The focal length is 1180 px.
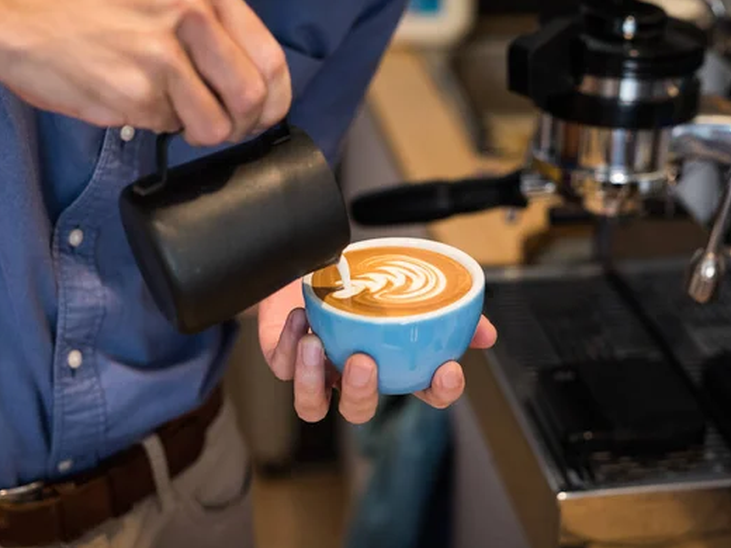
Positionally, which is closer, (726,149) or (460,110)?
(726,149)

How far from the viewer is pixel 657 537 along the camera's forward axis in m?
1.01

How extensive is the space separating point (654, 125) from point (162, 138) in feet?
1.60

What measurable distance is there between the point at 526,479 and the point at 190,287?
0.56 m

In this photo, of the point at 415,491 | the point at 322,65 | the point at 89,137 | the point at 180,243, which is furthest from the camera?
the point at 415,491

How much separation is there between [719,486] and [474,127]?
37.5 inches

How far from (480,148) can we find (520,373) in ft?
2.26

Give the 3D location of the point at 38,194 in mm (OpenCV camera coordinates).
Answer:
(-237, -58, 858)

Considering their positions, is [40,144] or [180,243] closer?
[180,243]

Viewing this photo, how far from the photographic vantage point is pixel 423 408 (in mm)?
1690

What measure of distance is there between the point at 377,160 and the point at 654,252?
715 mm

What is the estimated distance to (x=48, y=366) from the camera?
91cm

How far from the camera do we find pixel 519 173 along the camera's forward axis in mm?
1101

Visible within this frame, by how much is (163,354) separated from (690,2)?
1319 millimetres

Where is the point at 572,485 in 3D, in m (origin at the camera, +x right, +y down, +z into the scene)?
(0.18, 0.18, 1.01)

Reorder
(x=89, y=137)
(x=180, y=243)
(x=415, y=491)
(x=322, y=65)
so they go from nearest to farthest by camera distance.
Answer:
1. (x=180, y=243)
2. (x=89, y=137)
3. (x=322, y=65)
4. (x=415, y=491)

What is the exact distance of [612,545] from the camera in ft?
3.31

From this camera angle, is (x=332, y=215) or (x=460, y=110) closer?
(x=332, y=215)

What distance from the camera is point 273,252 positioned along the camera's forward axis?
66 cm

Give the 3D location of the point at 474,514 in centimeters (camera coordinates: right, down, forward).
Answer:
(14, 31, 149)

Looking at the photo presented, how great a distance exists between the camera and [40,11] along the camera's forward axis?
1.94ft

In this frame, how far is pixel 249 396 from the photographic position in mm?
2281

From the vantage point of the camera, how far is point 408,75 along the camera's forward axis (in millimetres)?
2095
